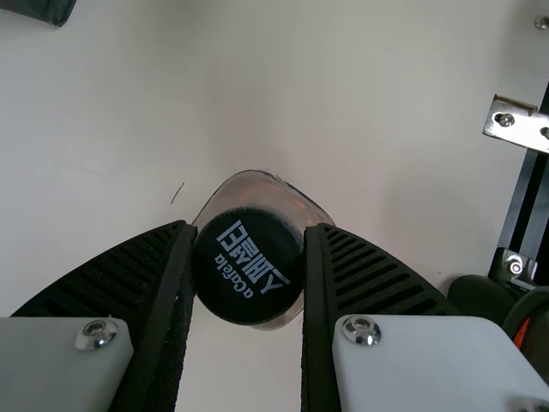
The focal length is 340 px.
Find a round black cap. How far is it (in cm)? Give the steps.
Location: (246, 253)
Edges: (247, 208), (247, 324)
Apparent size = 324 - 208 = 116 px
Real size ≈ 4.1 cm
Depth = focal length * real size / apparent size = 340 * 4.1 / 116 = 12.0 cm
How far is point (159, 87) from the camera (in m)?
0.322
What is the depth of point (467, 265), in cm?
28.0
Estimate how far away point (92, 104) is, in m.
0.326
